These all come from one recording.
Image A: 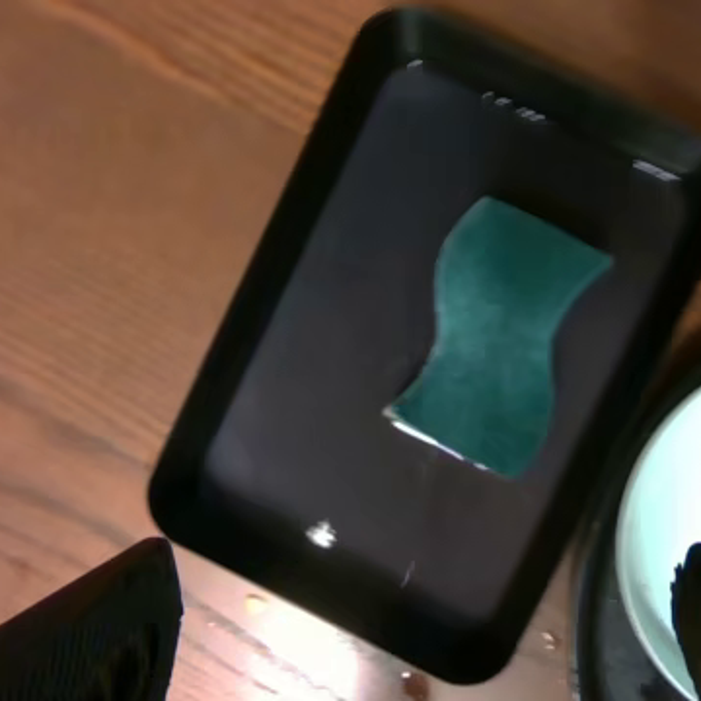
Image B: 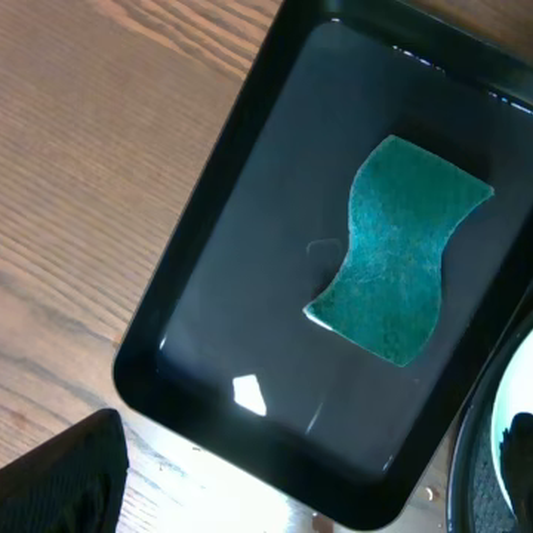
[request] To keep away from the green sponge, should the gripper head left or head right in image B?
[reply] Left.
